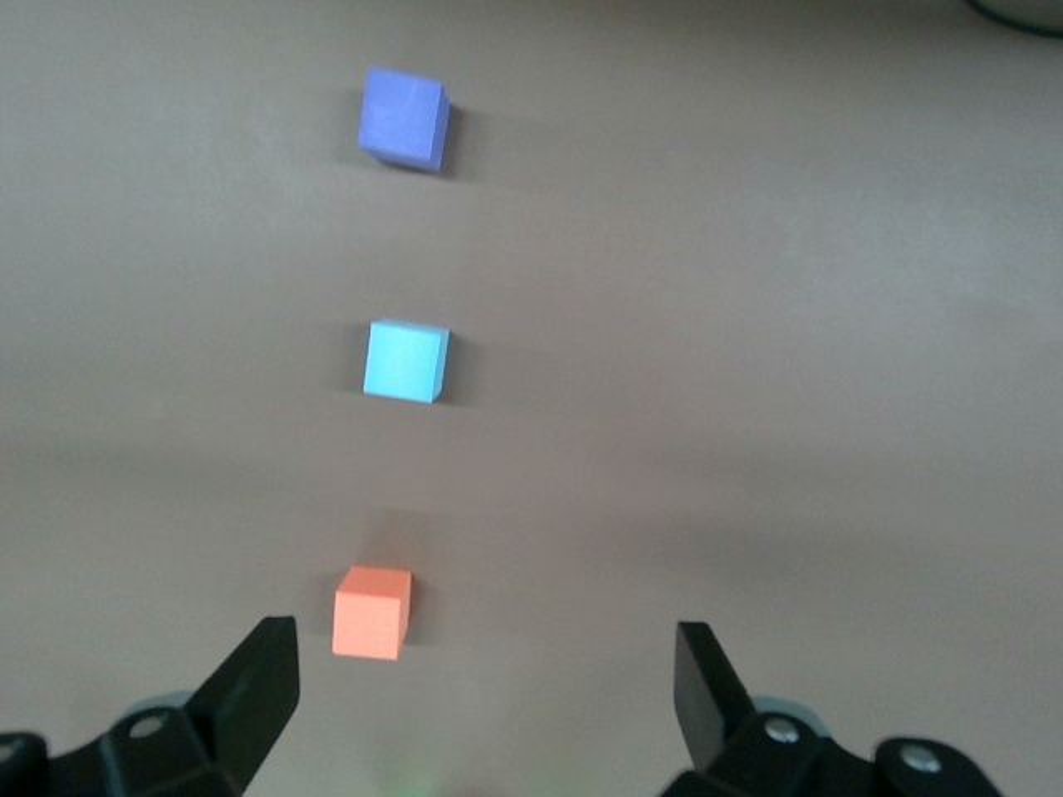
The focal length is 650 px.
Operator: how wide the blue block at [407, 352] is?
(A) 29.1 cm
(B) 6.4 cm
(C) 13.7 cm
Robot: B
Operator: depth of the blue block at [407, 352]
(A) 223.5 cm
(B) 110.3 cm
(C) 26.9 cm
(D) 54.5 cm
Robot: D
